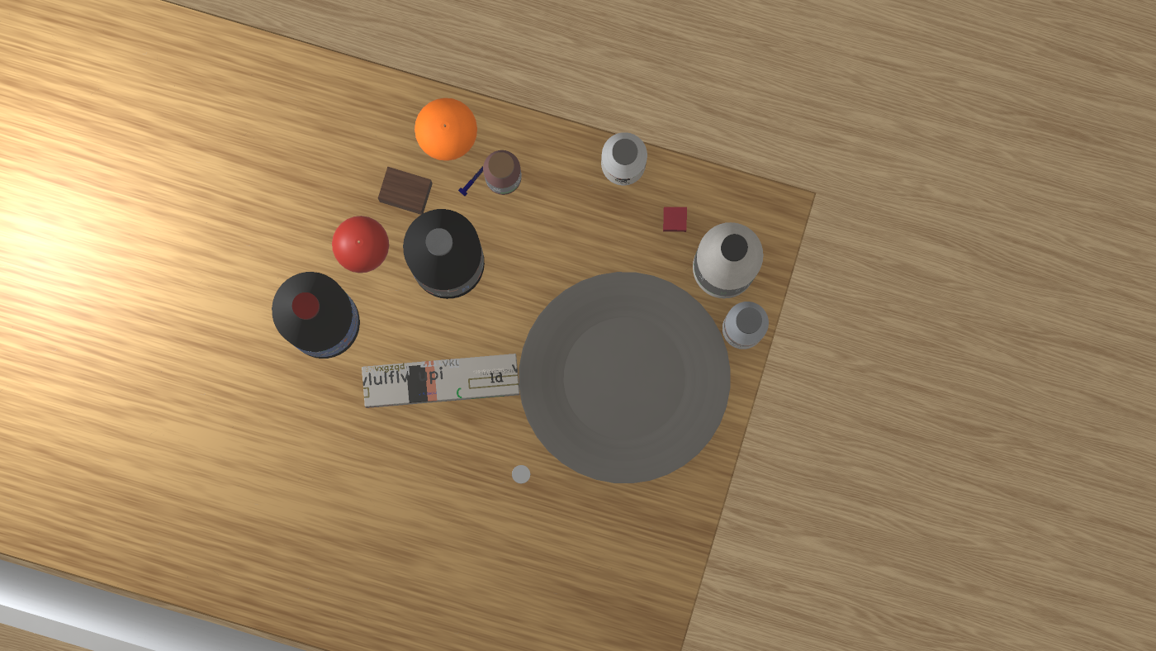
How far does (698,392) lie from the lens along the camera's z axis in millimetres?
4586

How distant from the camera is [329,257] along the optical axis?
4.605 metres

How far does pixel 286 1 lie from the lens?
18.037 ft

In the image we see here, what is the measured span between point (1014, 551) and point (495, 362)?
118.2cm

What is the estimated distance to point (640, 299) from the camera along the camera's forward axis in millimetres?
4591

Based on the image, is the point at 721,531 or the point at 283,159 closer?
the point at 283,159

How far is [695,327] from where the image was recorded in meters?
4.585

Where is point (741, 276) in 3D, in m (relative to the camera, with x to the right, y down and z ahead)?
(0.189, -0.057, 4.397)

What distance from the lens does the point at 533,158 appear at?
4.612m

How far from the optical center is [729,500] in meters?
5.455

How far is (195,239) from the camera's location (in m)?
4.606

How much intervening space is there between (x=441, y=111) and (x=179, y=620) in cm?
101.0

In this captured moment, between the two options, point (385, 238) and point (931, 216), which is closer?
point (385, 238)

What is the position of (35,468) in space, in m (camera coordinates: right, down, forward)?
(-0.653, 0.172, 4.590)

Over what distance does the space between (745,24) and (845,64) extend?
0.509 feet

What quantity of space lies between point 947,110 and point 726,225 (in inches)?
45.32
